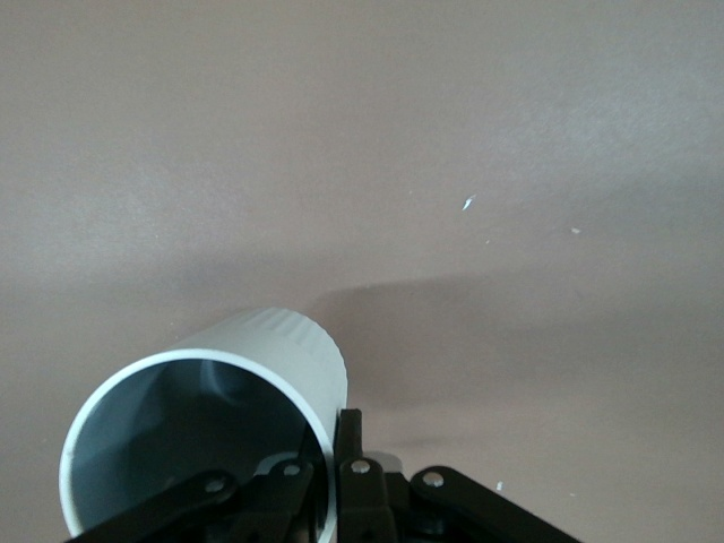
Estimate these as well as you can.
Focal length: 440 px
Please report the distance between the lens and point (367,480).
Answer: 4.4 in from the camera.
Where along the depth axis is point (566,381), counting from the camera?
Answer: 10.3 in or so.
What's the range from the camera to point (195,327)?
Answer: That's 10.9 in.
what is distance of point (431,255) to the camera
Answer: I'd estimate 10.2 in.
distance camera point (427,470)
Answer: Point (427,470) sits about 4.5 in away.
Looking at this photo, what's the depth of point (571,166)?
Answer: Roughly 9.6 in.
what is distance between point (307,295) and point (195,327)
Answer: About 3.0 in apart.
